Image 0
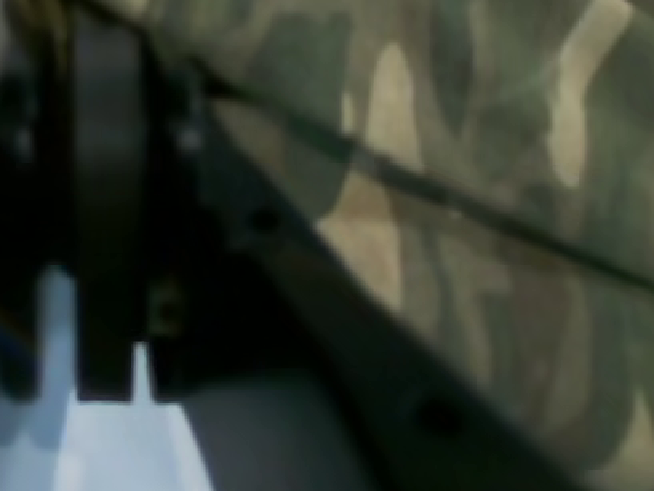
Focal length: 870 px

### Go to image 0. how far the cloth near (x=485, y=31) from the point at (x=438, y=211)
0.032 m

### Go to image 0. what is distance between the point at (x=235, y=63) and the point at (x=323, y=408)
0.064 m

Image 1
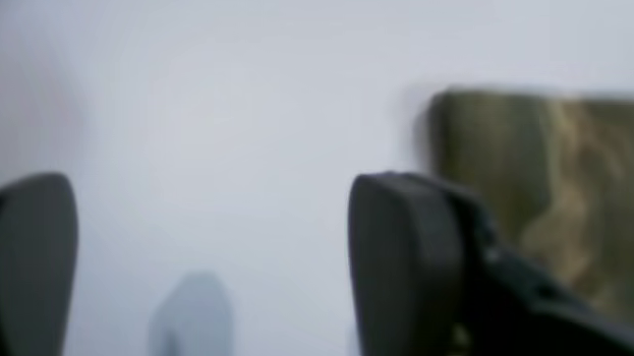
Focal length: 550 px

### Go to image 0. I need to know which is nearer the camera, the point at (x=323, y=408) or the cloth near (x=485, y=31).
The point at (x=323, y=408)

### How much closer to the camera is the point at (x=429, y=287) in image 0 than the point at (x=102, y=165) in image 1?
0.066 m

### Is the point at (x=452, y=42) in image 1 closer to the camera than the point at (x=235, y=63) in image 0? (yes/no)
No

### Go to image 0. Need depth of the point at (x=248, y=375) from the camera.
0.083 m

